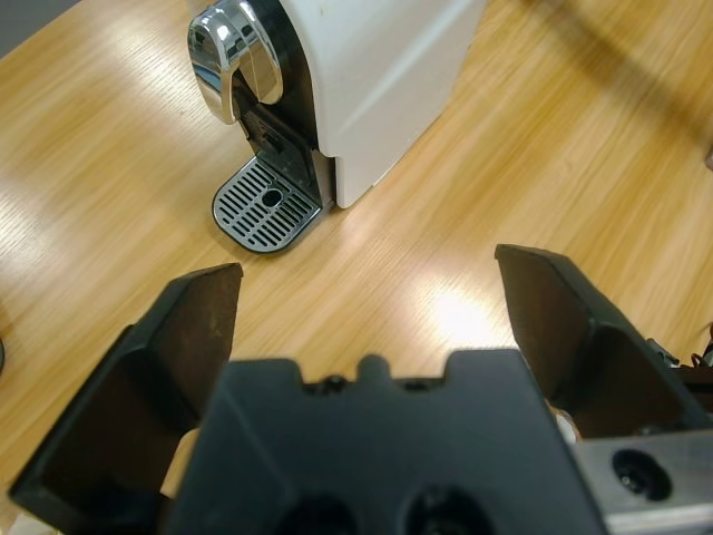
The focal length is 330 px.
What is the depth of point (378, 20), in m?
0.174
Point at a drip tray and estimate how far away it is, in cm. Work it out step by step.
Position in the image: (261, 211)
Endpoints: (227, 183), (295, 237)
Size in the image = √((295 - 227)² + (237 - 183)²) = 87 px
Actual size ≈ 8.3 cm
Depth = focal length × actual size / size in the image = 330 × 8.3 / 87 = 31.5 cm
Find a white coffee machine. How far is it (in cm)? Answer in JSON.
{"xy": [332, 84], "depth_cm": 17.6}
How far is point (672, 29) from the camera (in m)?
0.452
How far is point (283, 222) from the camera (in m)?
0.307
